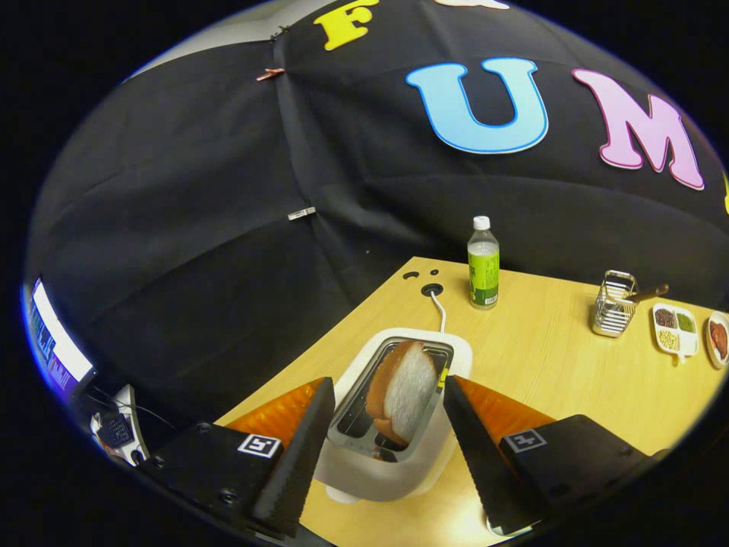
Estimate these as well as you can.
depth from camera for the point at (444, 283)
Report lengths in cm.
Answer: about 60.8 cm
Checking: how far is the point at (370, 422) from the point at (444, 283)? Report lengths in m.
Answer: about 0.496 m
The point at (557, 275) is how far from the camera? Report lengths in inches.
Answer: about 19.6 in
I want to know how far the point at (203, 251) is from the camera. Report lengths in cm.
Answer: about 62.5 cm
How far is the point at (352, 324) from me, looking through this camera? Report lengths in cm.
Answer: about 56.7 cm
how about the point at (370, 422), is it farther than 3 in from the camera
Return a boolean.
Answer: true
